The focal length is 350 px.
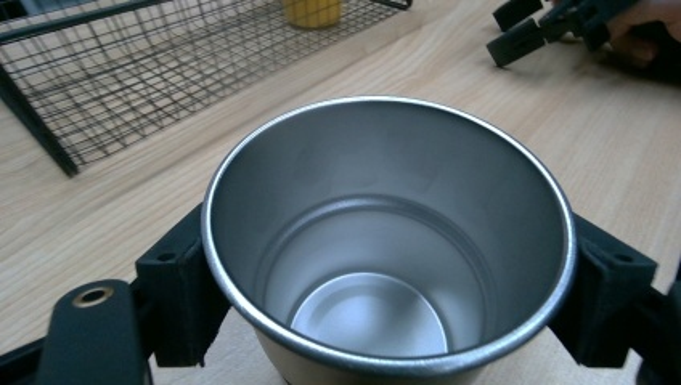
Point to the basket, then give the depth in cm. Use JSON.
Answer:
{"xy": [121, 81], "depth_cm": 29.2}

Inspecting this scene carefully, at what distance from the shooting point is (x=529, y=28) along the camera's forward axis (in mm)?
266

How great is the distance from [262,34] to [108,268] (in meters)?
0.273

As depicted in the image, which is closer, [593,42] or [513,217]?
[513,217]

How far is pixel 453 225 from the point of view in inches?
4.06

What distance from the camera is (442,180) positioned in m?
0.101

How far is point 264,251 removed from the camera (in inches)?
3.77

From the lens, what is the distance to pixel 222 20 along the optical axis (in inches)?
14.98

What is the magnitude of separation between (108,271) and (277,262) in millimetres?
117

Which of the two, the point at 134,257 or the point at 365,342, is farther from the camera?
the point at 134,257

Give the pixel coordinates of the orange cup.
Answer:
[310, 10]

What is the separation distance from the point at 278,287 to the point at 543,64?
318 millimetres

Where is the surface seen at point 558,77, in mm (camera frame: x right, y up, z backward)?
(184, 98, -294)

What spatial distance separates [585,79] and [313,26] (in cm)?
25.3

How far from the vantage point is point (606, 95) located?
0.898 feet

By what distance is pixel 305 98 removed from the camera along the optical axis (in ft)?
0.894

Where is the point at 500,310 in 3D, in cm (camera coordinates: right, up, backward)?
(4.0, -2.9, -8.6)

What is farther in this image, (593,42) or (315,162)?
(593,42)

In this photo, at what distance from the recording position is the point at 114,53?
328mm
